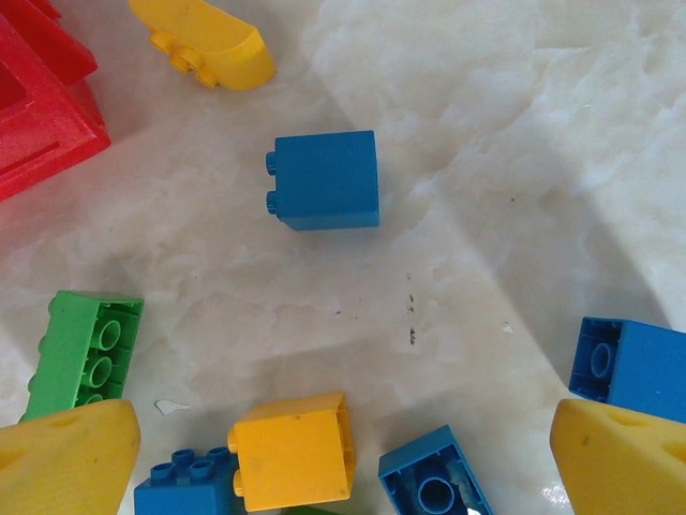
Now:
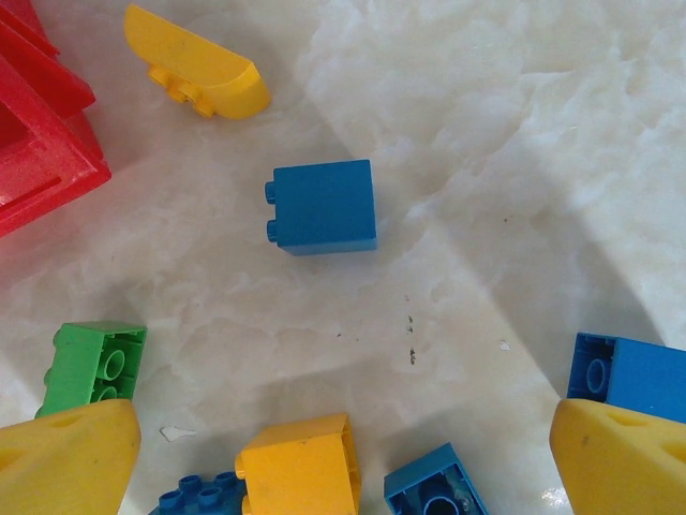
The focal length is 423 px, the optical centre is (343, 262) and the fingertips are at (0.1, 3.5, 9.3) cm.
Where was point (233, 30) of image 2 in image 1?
out of view
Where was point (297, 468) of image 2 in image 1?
[290, 443]
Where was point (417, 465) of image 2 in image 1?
[414, 445]
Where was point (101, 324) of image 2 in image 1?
[97, 294]
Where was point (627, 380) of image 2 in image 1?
[633, 364]
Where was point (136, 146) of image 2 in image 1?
[138, 115]
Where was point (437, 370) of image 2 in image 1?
[438, 351]
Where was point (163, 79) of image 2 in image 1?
[165, 46]
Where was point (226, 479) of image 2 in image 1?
[219, 453]
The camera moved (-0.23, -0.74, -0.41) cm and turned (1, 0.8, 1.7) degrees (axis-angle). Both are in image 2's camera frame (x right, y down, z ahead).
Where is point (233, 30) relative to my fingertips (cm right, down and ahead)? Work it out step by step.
In image 1: out of view, so can't triangulate
Depth ≈ 21.0 cm
Right of the camera = (x − centre x) × depth / focal length = (233 − 343) × 21.0 / 423 = -5.5 cm
Down from the camera = (y − centre y) × depth / focal length = (30 − 262) × 21.0 / 423 = -11.5 cm
Offset = (right, down, depth) − fingertips = (-5.5, -11.5, 21.0) − (0.1, 3.5, 9.3) = (-5.6, -15.0, 11.7) cm
If I closed now, would that point be between the fingertips? no
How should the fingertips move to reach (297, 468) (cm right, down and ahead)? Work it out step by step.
In image 1: (290, 443)
Lens distortion: small, but the shift is too small to rely on once the turn is undone
Depth ≈ 15.4 cm
Right of the camera = (x − centre x) × depth / focal length = (297 − 343) × 15.4 / 423 = -1.7 cm
Down from the camera = (y − centre y) × depth / focal length = (468 − 262) × 15.4 / 423 = 7.5 cm
Offset = (right, down, depth) − fingertips = (-1.7, 7.5, 15.4) − (0.1, 3.5, 9.3) = (-1.8, 4.0, 6.1) cm
If I closed now, would that point be between the fingertips? no
